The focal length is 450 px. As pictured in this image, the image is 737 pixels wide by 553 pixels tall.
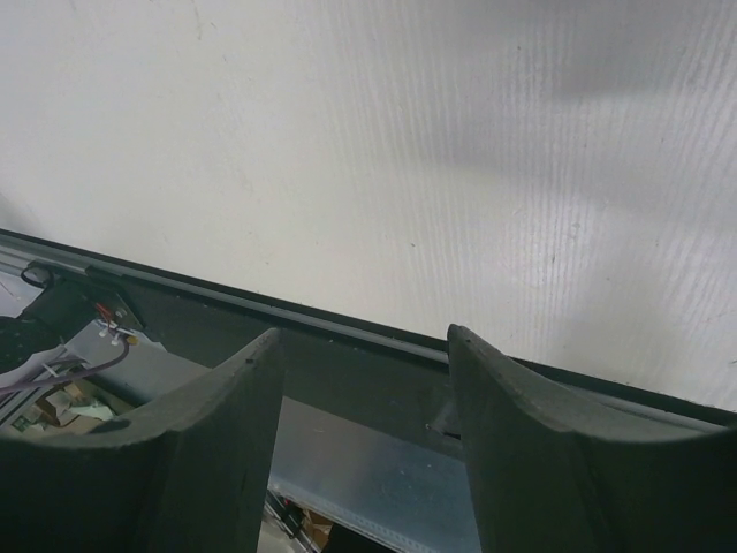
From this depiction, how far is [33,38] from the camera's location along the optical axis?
30.0cm

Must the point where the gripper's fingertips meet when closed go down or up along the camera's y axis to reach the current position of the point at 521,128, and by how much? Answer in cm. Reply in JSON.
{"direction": "up", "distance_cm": 8.4}

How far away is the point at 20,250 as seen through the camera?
0.600m

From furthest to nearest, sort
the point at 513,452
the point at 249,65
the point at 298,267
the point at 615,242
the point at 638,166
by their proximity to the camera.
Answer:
1. the point at 298,267
2. the point at 249,65
3. the point at 615,242
4. the point at 638,166
5. the point at 513,452

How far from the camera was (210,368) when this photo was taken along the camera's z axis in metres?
0.567

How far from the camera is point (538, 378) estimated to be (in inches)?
3.88

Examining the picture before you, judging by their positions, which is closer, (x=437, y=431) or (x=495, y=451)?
(x=495, y=451)

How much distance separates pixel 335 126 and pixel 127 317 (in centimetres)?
45.0

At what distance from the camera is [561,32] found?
164mm

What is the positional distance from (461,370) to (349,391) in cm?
31.4

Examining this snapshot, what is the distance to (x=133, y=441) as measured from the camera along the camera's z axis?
0.060 m

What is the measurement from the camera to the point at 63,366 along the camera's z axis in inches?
33.83

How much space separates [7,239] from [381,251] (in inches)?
23.00

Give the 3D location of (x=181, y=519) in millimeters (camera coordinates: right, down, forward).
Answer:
(-29, 36, 69)

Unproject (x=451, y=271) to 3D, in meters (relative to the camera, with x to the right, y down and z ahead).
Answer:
(0.049, -0.007, 0.270)

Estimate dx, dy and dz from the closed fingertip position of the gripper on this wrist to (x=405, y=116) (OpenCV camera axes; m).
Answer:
(0.019, -0.097, 0.066)

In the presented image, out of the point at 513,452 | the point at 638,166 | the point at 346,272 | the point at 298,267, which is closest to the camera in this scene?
the point at 513,452

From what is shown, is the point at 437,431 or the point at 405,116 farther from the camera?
the point at 437,431

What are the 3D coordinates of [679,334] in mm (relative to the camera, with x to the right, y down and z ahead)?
(158, 27, 227)

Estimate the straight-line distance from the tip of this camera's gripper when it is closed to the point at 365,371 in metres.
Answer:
0.250

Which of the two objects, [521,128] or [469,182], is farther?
[469,182]

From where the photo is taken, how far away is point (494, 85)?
187 millimetres

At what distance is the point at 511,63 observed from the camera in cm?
17.8

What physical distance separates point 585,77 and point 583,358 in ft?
0.544

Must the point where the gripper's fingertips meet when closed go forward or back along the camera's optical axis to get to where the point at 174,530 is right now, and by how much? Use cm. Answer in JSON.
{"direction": "back", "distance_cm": 8.2}

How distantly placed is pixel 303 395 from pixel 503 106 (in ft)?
1.242

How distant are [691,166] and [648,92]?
3.5cm
